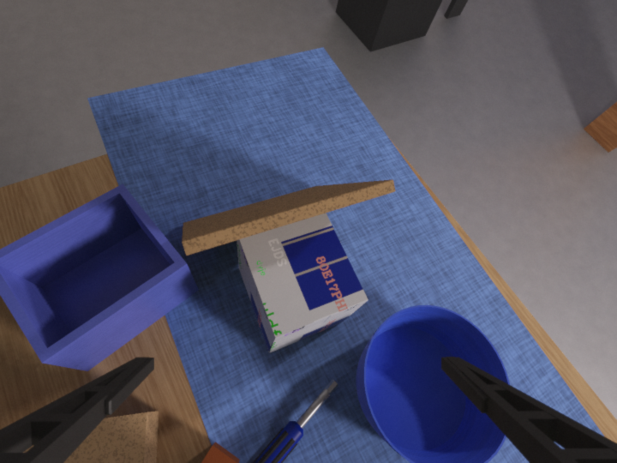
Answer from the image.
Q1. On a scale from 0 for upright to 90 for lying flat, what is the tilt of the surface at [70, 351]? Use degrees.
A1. approximately 0 degrees

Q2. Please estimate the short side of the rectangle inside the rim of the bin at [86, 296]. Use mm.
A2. approximately 74mm

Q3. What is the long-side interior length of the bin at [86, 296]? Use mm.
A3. approximately 90mm

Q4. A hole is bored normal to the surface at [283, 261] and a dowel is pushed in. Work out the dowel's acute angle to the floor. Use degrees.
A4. approximately 90 degrees

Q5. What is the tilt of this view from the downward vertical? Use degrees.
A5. approximately 27 degrees

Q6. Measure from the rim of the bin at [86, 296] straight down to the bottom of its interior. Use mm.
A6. approximately 62mm

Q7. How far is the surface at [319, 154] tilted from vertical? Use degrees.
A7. approximately 90 degrees

